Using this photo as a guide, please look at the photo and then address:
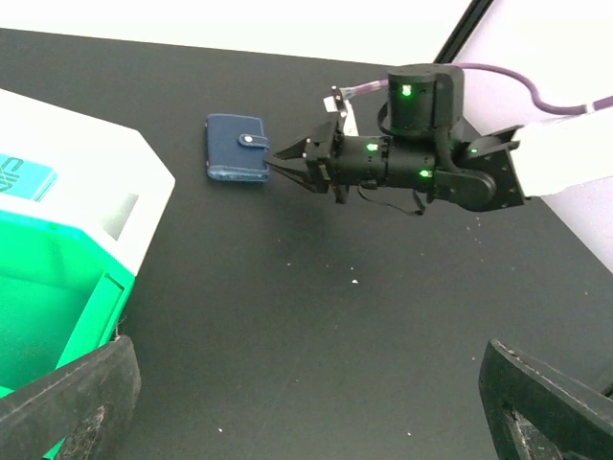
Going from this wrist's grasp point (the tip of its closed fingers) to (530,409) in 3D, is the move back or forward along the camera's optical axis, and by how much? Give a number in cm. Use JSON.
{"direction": "back", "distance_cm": 2.1}

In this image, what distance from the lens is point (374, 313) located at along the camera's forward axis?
0.415m

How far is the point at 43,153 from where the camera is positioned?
1.201 feet

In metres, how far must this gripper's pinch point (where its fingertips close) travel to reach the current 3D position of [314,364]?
0.276

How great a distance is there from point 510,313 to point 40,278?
52.7cm

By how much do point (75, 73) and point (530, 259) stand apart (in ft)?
2.302

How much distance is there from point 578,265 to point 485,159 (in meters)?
0.422

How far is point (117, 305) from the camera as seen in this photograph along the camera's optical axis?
29.0 cm

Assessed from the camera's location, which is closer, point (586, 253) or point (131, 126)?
point (131, 126)

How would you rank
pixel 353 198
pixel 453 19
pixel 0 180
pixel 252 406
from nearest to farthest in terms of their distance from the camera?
pixel 252 406
pixel 0 180
pixel 353 198
pixel 453 19

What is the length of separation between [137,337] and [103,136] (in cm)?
18.8

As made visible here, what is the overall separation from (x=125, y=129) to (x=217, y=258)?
15.0 cm

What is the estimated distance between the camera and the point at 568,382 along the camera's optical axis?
2.76 inches

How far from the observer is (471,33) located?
0.852 meters

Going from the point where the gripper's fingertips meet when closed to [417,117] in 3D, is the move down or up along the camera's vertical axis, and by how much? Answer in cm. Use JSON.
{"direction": "up", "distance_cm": 14.3}

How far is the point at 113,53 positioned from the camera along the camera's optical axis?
1.749ft

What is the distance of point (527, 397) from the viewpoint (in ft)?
0.247

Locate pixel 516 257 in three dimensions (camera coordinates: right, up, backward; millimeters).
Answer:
(322, -37, -574)

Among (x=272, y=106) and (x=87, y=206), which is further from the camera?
(x=272, y=106)

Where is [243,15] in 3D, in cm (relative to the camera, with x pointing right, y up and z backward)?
(-10.8, 37.1, -63.6)

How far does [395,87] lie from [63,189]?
339mm

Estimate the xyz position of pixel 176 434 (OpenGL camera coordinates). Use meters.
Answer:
(-0.099, -0.153, -0.283)

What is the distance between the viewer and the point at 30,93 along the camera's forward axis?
436 mm

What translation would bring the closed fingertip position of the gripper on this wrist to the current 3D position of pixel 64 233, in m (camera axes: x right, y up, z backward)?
(-0.176, 0.033, -0.173)

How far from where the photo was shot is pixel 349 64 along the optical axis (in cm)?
78.1

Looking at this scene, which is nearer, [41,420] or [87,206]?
[41,420]

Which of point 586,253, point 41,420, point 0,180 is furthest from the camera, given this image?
point 586,253
